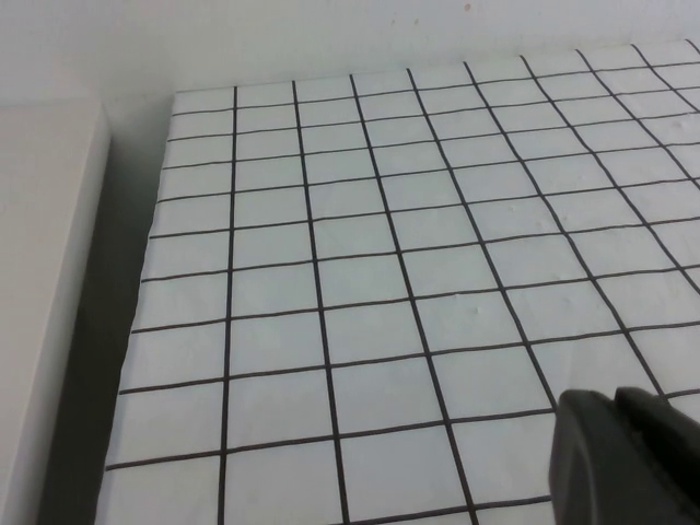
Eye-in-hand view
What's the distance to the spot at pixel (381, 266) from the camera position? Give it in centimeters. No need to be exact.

39 cm

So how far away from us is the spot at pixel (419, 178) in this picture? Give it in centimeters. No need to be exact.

45 cm

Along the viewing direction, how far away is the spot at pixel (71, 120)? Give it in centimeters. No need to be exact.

55 cm

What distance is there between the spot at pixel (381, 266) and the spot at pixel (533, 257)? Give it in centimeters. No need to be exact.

9 cm

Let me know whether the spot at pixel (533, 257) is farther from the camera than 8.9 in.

yep

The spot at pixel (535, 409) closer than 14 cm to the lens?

nope

